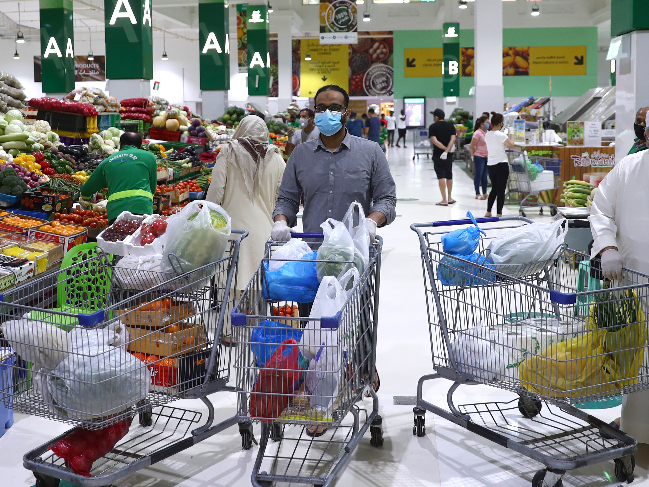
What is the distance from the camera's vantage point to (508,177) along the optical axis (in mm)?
11583

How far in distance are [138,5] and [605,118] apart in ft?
27.3

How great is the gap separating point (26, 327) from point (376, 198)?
195 centimetres

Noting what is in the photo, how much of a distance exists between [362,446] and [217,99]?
15.1 meters

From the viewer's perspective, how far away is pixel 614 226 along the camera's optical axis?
3.70 meters

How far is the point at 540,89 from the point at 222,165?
1182 inches

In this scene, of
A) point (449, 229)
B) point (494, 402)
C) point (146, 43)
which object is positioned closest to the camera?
point (494, 402)

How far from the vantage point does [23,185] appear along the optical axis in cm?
576

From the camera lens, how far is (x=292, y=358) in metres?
3.04

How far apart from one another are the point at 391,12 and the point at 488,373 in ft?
100

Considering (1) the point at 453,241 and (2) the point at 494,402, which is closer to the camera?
(1) the point at 453,241

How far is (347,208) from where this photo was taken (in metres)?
4.15

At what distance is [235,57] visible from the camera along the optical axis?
105 feet

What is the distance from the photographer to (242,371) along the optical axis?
10.00 ft

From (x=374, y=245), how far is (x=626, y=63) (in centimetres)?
355

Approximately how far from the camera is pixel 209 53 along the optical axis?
17397 mm

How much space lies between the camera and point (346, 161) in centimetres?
411

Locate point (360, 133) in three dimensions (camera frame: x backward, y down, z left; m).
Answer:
(-16.35, -2.43, -0.80)

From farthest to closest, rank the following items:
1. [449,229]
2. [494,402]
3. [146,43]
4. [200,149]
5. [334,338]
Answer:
[146,43] → [200,149] → [449,229] → [494,402] → [334,338]

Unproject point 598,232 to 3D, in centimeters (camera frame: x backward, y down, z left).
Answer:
(-366, -6, -132)

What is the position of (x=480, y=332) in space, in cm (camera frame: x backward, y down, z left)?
(-338, 39, -69)

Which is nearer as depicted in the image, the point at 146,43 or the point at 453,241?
the point at 453,241

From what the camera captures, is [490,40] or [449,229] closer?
[449,229]
